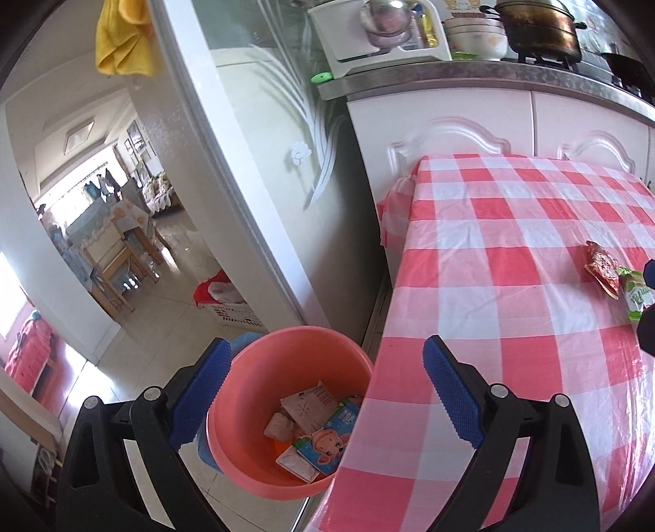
(1) What's the depth of the surface at (x=164, y=294) in this frame, in centimetres?
Solution: 162.6 cm
(2) What's the range from the camera to the orange bucket seen at (x=262, y=368), in centimetres?
Solution: 33.6 cm
(3) Which has more distance from the camera: the surface at (x=366, y=284) or the surface at (x=141, y=181)?
Solution: The surface at (x=141, y=181)
(4) I need to know if the worktop seen at (x=511, y=254) is closer than 8.8 cm to the camera. Yes or no?
Solution: No
(5) Tell me if the surface at (x=379, y=443) is beyond 34 cm from the camera. Yes or no?
Solution: No
(6) Of the surface at (x=156, y=126) and the surface at (x=316, y=78), which is a longer way from the camera?
Solution: The surface at (x=316, y=78)
